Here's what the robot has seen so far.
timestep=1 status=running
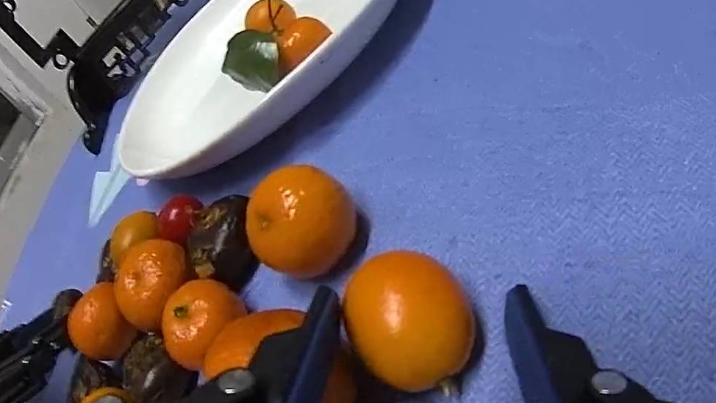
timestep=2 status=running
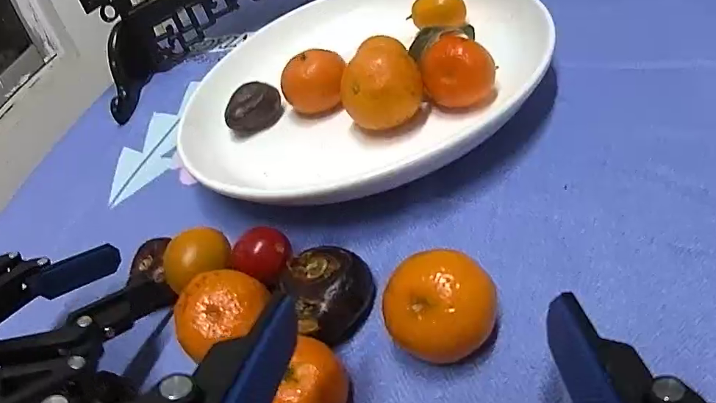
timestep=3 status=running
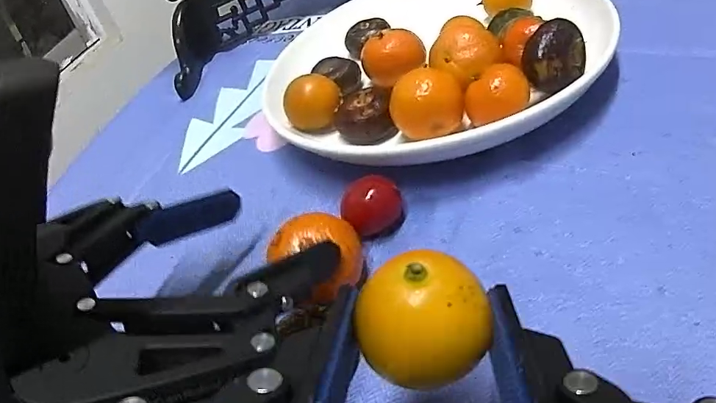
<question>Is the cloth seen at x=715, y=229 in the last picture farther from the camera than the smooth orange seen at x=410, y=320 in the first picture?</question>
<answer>Yes</answer>
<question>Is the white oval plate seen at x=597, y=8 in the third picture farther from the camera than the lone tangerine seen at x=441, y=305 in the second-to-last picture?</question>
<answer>Yes</answer>
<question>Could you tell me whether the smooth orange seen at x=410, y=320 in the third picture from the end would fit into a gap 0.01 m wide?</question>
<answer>No</answer>
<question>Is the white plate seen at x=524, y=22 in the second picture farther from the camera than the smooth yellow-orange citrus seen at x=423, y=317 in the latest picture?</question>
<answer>Yes</answer>
